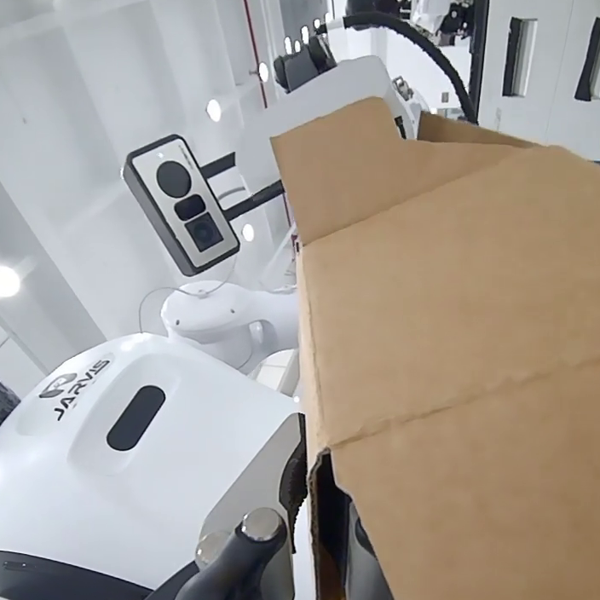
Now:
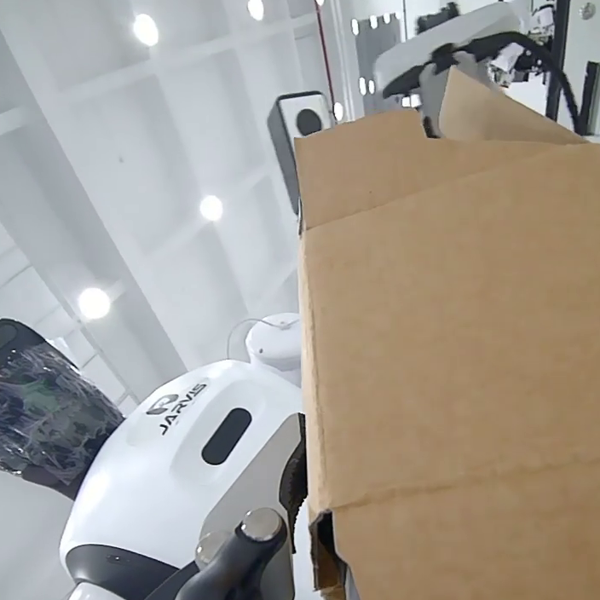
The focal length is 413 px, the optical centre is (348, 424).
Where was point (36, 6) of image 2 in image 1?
out of view
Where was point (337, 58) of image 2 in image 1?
[260, 15]
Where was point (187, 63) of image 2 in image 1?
[95, 15]
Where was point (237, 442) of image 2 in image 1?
[149, 424]
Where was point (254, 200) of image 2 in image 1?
hidden
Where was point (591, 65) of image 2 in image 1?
[514, 21]
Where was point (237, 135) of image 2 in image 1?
[154, 94]
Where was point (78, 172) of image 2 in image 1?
out of view
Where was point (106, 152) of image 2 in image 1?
[5, 113]
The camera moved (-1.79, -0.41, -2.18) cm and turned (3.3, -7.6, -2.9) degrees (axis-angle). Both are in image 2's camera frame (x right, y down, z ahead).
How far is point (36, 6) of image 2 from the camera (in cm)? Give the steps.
Match in image 1: out of view, so can't triangulate
Estimated depth ~ 315.2 cm
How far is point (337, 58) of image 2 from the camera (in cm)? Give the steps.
Match in image 1: (260, 15)
Lens distortion: too large to triangulate
Estimated depth ~ 565.3 cm
